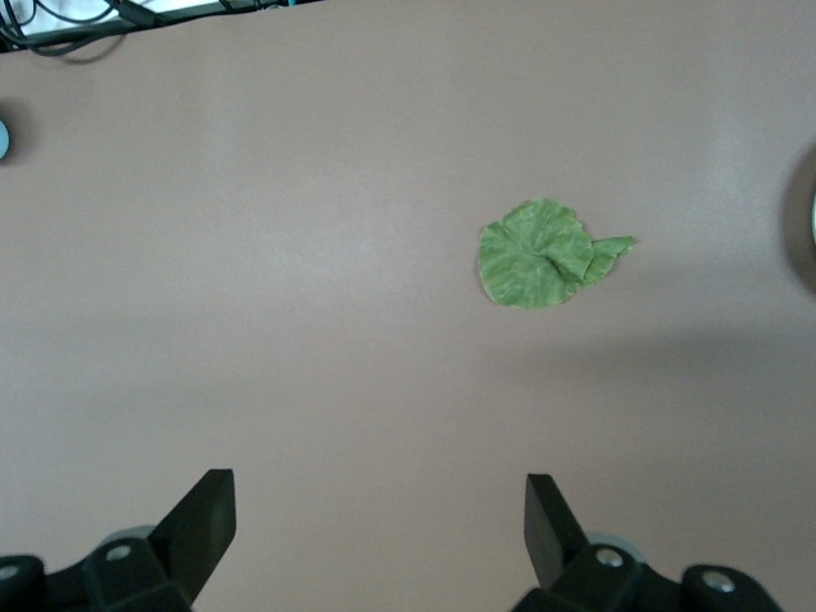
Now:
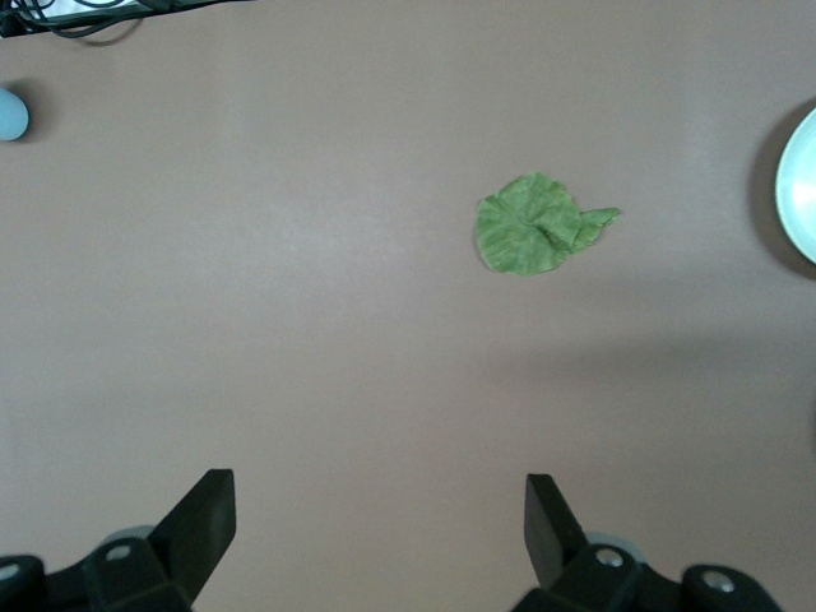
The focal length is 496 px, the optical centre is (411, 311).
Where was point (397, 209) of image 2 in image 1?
[393, 237]
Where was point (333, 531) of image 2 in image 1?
[326, 577]
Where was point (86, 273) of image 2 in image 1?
[68, 301]
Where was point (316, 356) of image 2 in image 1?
[308, 392]
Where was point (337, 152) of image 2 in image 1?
[329, 175]
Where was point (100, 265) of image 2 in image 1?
[83, 294]
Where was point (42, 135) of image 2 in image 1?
[23, 157]
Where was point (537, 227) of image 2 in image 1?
[545, 257]
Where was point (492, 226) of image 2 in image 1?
[496, 255]
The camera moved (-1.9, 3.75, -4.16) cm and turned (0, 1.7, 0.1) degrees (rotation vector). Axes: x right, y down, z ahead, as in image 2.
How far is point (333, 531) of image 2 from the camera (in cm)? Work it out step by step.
In image 1: (326, 577)
Lens distortion: small
With the camera's turn undone = (326, 577) rotated by (0, -1.7, -0.1) degrees = (311, 579)
Disparity in y = 579 - 531 = 48 px
Pixels from centre = 579 - 311 = 268 px
Depth = (focal length * move down - pixels from centre * move ahead) / disparity = (496 * 3.75 - 268 * (-4.16)) / 48 = (1860 - (-1114.88)) / 48 = 2974.88 / 48 = 62.0 cm
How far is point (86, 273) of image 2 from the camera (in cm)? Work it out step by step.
In image 1: (68, 301)
Lens distortion: small
With the camera's turn undone = (68, 301) rotated by (0, -1.7, -0.1) degrees = (46, 301)
Disparity in x = 46 - 86 = -40 px
Pixels from centre = 46 - 411 = -365 px
Depth = (focal length * move right - pixels from centre * move ahead) / disparity = (496 * (-1.9) - (-365) * (-4.16)) / (-40) = (-942.4 - 1518.4) / (-40) = -2460.8 / (-40) = 61.5 cm
